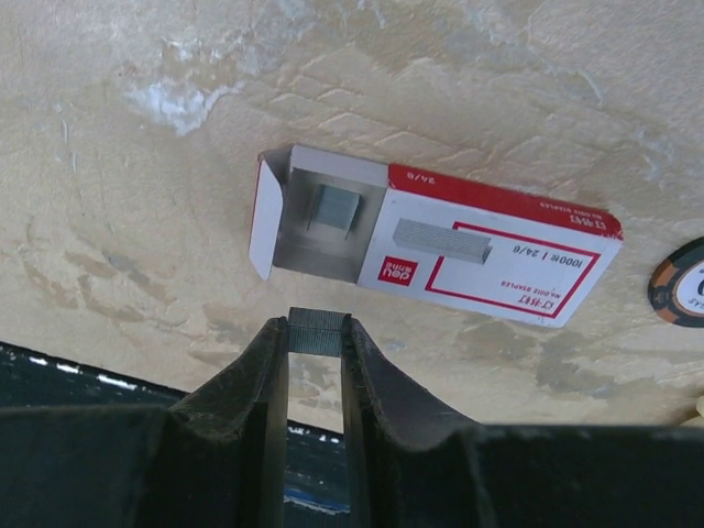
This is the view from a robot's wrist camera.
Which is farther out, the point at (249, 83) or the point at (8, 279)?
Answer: the point at (8, 279)
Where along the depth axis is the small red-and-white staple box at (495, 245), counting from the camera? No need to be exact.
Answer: 0.14 metres
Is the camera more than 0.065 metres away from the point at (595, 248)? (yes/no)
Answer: yes
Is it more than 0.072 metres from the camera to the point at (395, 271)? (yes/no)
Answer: yes
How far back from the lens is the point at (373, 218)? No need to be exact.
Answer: 0.14 metres
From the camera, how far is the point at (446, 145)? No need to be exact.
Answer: 0.14 metres
